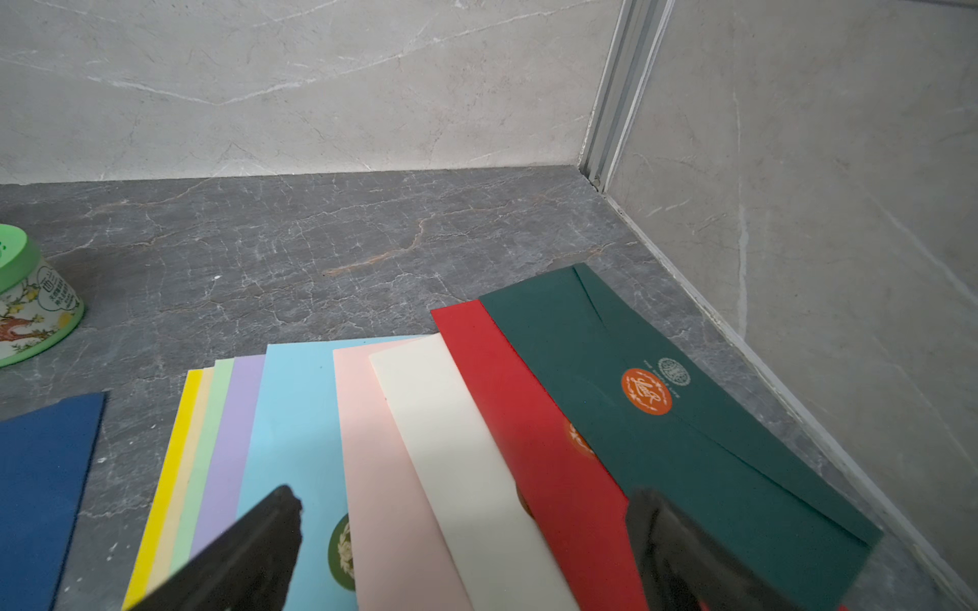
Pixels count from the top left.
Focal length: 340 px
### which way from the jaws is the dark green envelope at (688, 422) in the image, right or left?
right

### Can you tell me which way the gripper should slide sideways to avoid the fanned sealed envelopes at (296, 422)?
right

